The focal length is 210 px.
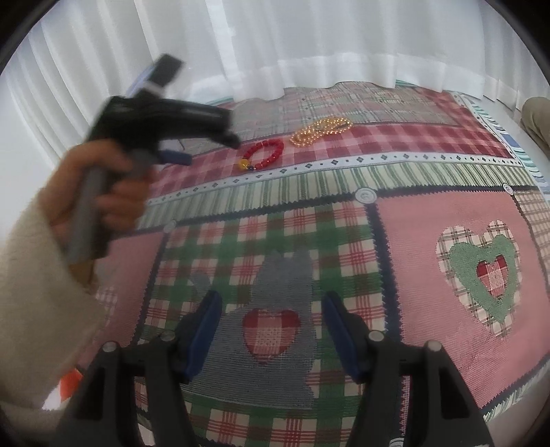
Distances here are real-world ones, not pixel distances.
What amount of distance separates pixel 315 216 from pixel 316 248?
37 mm

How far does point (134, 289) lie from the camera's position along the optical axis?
21.7 centimetres

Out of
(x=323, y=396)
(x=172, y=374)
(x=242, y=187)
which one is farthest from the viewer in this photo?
(x=242, y=187)

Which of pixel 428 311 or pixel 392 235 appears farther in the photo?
pixel 392 235

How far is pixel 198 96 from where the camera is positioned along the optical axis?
1.714ft

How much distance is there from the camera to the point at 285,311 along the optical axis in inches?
6.34

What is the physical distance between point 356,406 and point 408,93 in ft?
1.858

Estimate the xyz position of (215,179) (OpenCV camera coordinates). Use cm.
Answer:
(-8.0, -8.2, 29.1)

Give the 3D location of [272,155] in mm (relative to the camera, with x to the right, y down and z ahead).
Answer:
(2, -113, 279)

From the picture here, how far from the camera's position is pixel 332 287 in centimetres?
16.1

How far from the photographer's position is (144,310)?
0.195 m

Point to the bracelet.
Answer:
(265, 153)

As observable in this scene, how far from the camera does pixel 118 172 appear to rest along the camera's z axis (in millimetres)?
127

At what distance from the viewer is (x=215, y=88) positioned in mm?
501

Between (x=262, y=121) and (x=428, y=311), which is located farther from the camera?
(x=262, y=121)

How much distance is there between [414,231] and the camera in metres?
0.164

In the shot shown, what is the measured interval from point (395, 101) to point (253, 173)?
1.128 feet

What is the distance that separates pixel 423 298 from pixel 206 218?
0.242 m

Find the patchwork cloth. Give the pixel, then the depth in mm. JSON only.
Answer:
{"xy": [447, 241], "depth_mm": 147}
